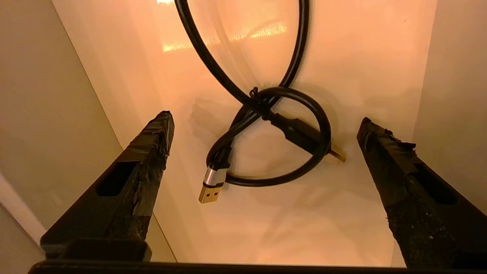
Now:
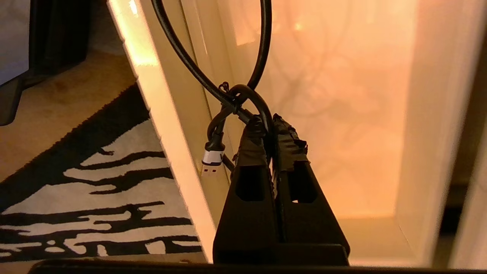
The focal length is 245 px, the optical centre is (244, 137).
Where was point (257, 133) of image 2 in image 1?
on the gripper
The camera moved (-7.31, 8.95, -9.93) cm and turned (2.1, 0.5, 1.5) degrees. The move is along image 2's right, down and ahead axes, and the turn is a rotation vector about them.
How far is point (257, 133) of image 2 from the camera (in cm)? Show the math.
Same point in image 1: it moves with the camera, so can't triangulate
Depth by eye ~ 11.7 cm
